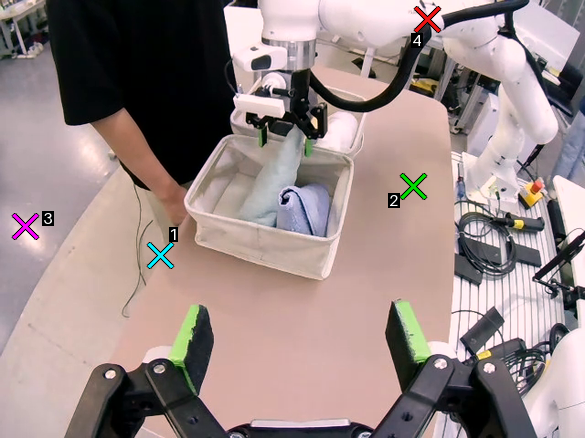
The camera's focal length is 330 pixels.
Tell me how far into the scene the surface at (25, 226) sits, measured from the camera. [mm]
1609 mm

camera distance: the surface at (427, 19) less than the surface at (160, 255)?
Yes

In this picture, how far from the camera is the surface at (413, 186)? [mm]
801 mm

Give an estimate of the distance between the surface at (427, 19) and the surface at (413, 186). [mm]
474 mm

